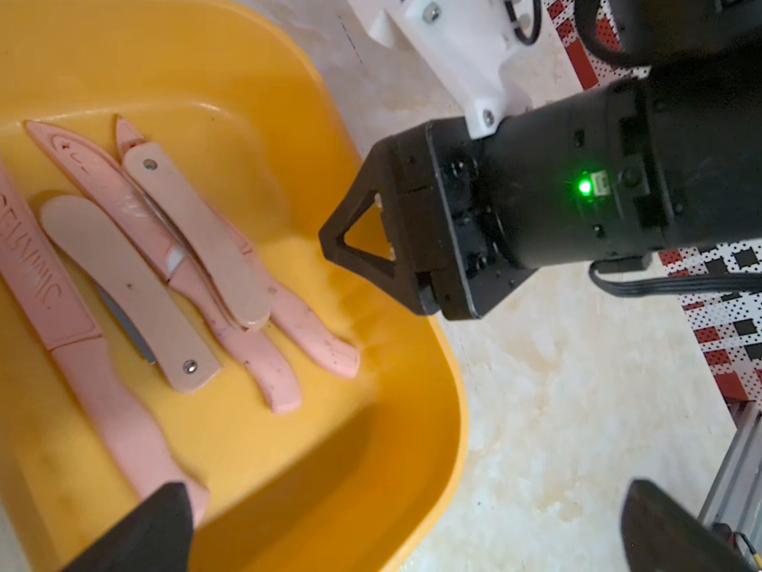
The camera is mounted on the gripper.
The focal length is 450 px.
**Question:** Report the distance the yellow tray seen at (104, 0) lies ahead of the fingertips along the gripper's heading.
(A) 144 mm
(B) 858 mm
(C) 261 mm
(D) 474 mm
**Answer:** (A)

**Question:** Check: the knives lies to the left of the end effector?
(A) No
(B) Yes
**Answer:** (B)

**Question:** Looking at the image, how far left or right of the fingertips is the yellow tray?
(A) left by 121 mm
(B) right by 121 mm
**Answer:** (A)

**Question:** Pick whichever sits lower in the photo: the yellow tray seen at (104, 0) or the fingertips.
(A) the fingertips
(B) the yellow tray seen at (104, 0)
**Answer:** (A)

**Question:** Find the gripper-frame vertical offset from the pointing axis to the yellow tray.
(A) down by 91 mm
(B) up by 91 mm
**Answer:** (B)

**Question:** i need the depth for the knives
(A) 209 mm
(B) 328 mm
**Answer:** (A)

